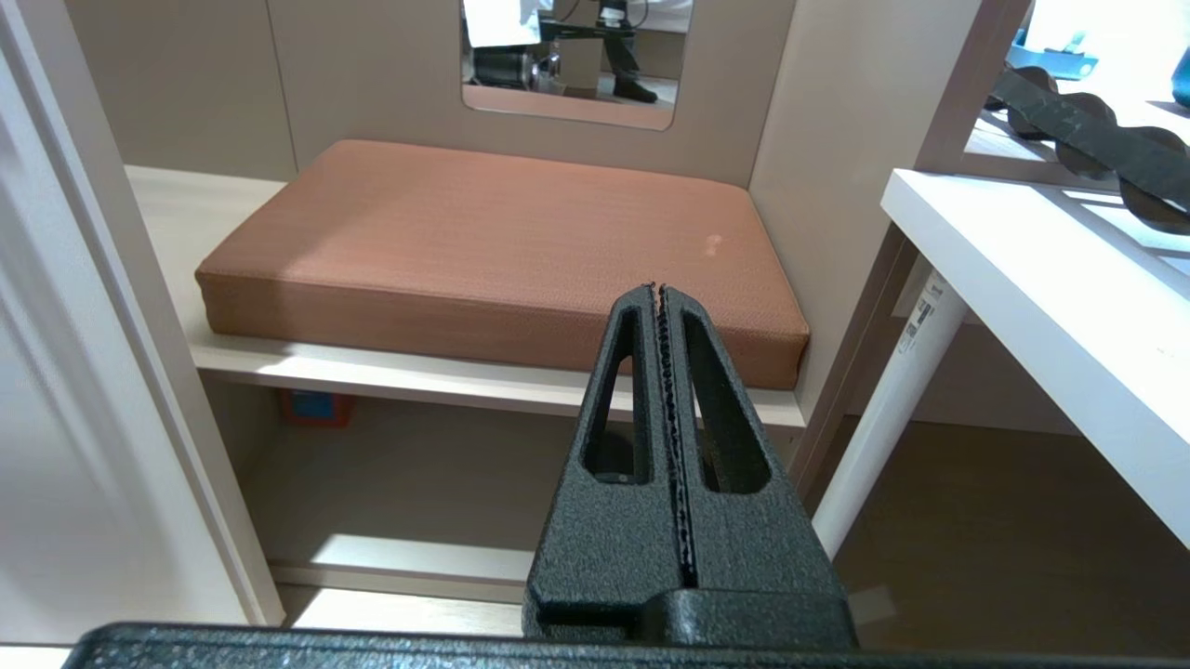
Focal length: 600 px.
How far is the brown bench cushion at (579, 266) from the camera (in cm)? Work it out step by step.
True span: about 66.6 cm
Edges: (234, 230), (789, 288)
Span in pixels = sqrt((789 - 234)^2 + (288 - 230)^2) = 558 px
Depth = focal length * true span / span in pixels = 600 * 66.6 / 558 = 71.6 cm
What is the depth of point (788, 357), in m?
0.687
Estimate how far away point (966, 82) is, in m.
0.458
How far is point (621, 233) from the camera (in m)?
0.801
